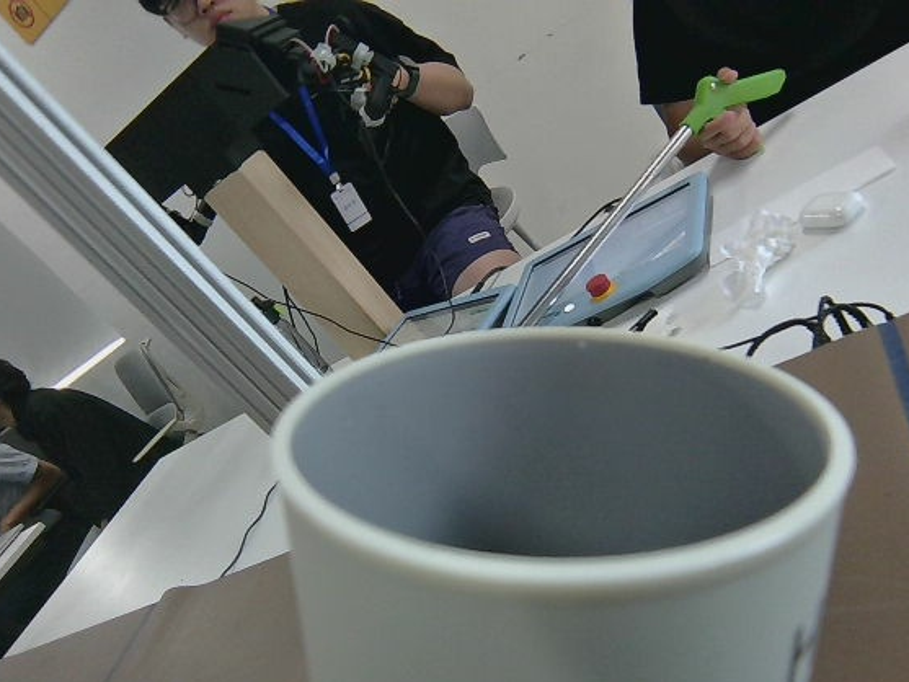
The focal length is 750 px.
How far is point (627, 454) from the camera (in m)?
0.149
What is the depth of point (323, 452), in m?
0.125
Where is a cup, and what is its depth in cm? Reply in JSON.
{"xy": [563, 534], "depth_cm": 15.8}
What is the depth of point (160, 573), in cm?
125.0
